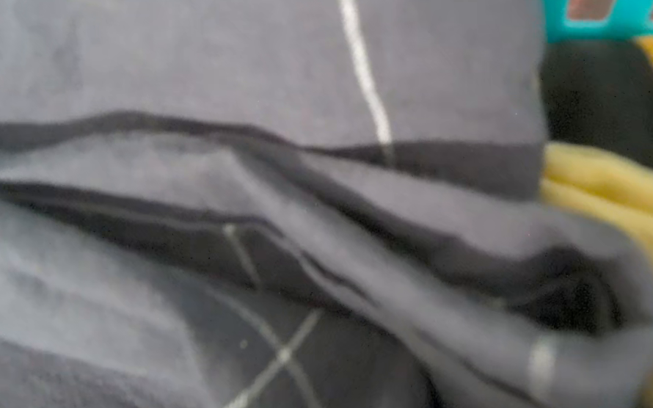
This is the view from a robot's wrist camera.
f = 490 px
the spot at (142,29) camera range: 8.3 cm
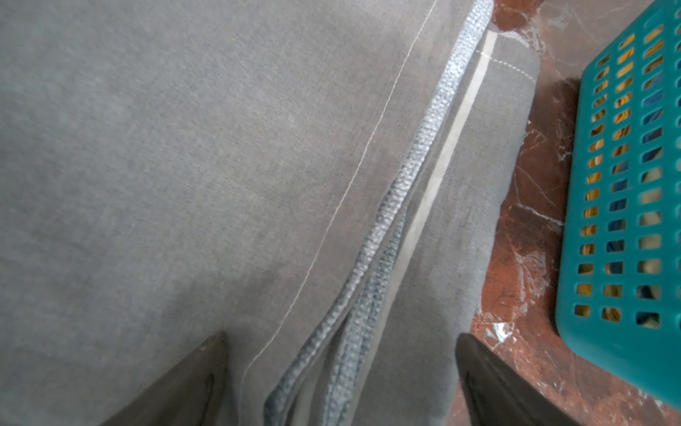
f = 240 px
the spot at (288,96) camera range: 10.7 cm
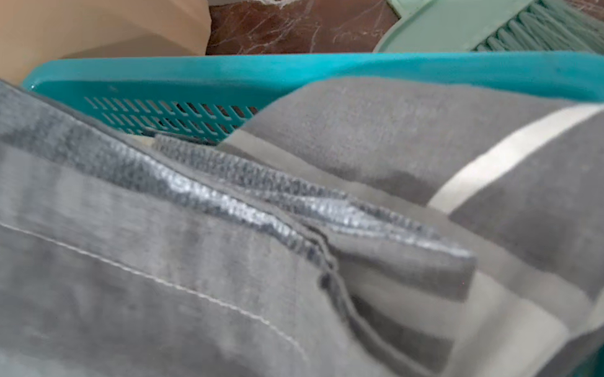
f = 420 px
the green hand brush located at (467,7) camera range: 25.8 cm
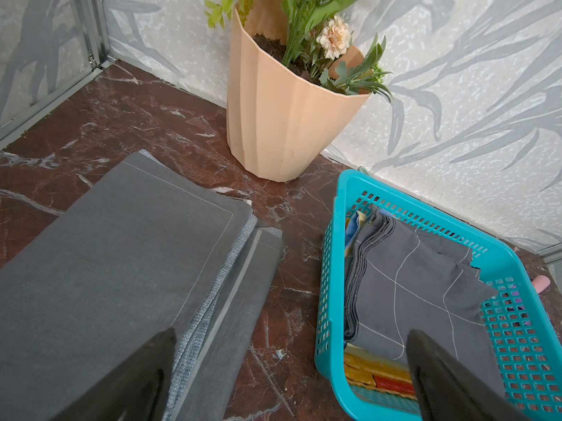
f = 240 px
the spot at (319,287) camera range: 33.8 cm
